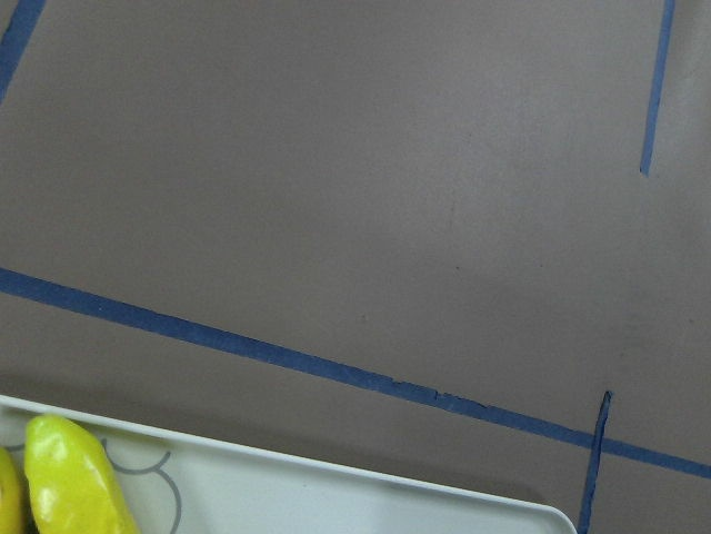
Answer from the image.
Estimate depth: the spot at (x=502, y=259).
around 13.2 in
what's the real distance the spot at (x=112, y=289) to the spot at (x=212, y=100)
around 4.3 in
Range to the spot at (x=198, y=394)?
around 10.1 in
